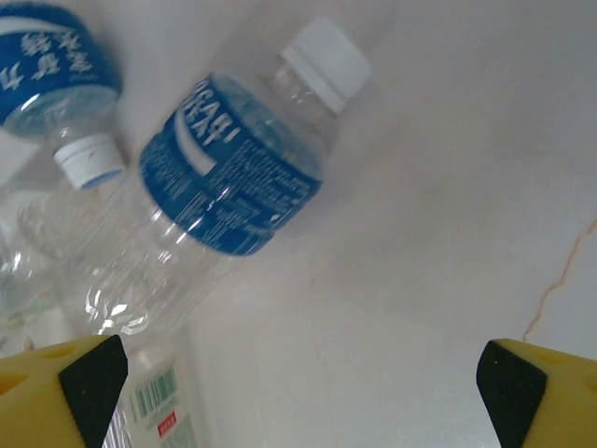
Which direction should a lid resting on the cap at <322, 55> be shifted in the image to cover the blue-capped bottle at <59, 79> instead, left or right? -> left
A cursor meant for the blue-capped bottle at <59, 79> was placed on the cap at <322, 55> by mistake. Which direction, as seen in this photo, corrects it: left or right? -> left
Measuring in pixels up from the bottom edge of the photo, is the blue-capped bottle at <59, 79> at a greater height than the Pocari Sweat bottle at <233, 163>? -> yes
